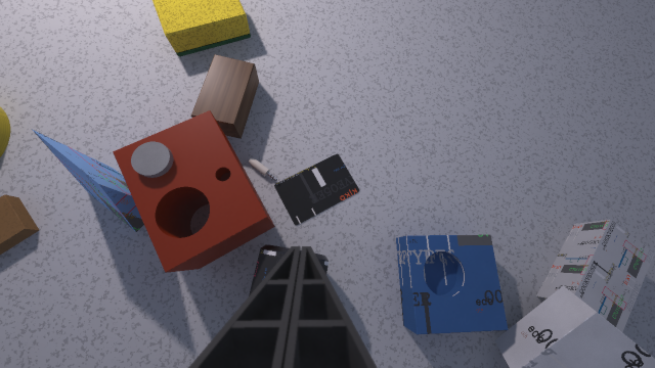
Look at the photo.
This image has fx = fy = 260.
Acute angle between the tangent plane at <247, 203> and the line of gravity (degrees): 90°
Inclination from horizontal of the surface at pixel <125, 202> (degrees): 90°
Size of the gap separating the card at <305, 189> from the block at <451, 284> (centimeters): 7 centimeters
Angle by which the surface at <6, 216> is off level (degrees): 0°
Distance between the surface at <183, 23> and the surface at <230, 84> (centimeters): 10 centimeters
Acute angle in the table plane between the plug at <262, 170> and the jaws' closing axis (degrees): 37°
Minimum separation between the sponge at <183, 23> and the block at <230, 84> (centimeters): 4 centimeters
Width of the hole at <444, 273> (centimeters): 4 centimeters
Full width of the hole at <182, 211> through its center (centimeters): 4 centimeters
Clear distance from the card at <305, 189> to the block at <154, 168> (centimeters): 2 centimeters
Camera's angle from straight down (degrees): 17°
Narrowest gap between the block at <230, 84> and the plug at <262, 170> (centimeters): 3 centimeters
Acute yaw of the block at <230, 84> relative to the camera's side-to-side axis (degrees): 79°
